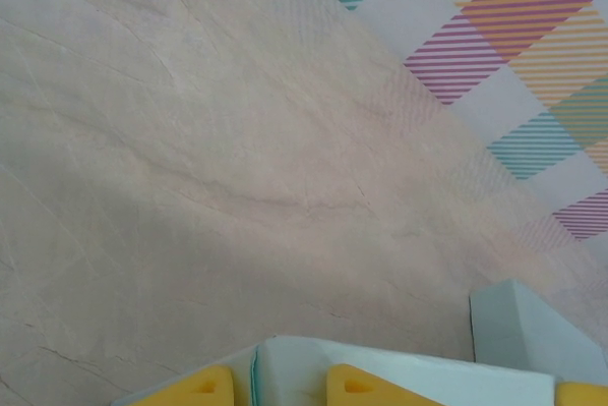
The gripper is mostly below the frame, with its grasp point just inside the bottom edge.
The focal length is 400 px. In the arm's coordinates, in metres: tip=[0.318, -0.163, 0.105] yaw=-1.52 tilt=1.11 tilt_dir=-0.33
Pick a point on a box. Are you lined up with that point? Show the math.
Box: at (496, 391)
Spot straight below the gripper: (280, 390)
Error right in the image: about 0.081 m
Error up in the image: about 0.005 m
Image right, in the arm's axes = (cos(yaw), sin(yaw)) = (cos(-1.52), sin(-1.52)) = (0.051, -0.999)
Image up, in the arm's axes = (-sin(yaw), cos(yaw)) = (0.999, 0.051)
Move = error right * image right + error up * image up = 0.081 * (0.051, -0.999) + 0.005 * (0.999, 0.051) = (0.009, -0.081) m
New position = tip + move = (0.318, -0.163) + (0.009, -0.081) = (0.327, -0.244) m
Length of the move = sqrt(0.009^2 + (-0.081)^2) = 0.081 m
Lined up (within 0.02 m)? 0.081 >= 0.02, so no
